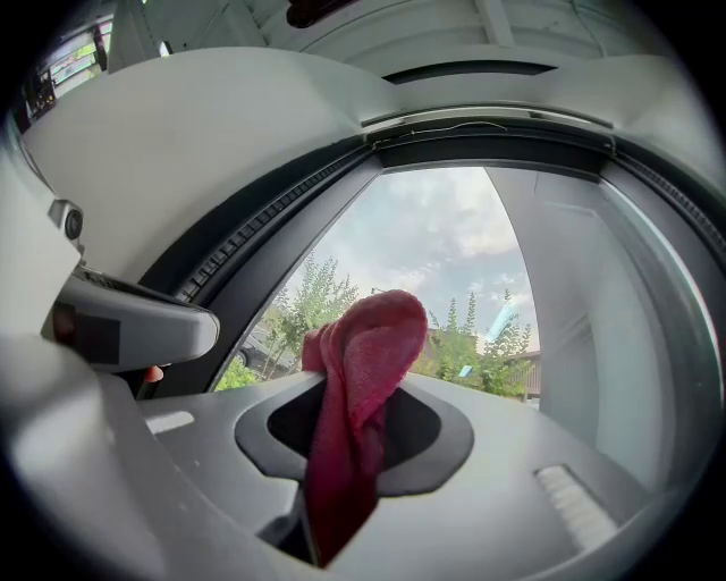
Query: Tell me how far into the scene the spot at (283, 249) sits, measured from the camera. Give it in centimetres. Tell me briefly.
Result: From where the picture was taken, the spot at (283, 249) is about 21.6 centimetres away.
Query: How much deeper does the spot at (243, 291) sit in the image than the spot at (349, 314)? Give it in centimetres. Tell me briefly.
Result: The range offset of the spot at (243, 291) beyond the spot at (349, 314) is 7.6 centimetres.
Query: Would you say the spot at (404, 150) is behind the spot at (276, 257), depth-wise, from the camera's view? Answer yes or no.
Result: Yes.
Query: The spot at (317, 228) — depth? Give it in centimetres. Tell me briefly.
Result: The depth of the spot at (317, 228) is 26.7 centimetres.
Query: Given 6 centimetres, is the spot at (209, 335) nearer the camera than that? Answer yes or no.
Result: No.
